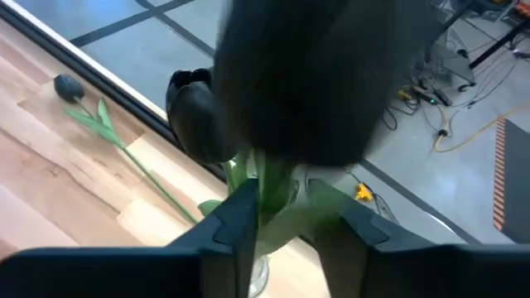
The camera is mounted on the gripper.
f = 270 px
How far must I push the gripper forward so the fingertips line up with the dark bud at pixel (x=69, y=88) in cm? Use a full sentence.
The fingertips would come level with the dark bud at pixel (x=69, y=88) after a forward move of 31 centimeters.
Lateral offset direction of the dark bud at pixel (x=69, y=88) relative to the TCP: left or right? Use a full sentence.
The side of the gripper that the dark bud at pixel (x=69, y=88) is on is the left.
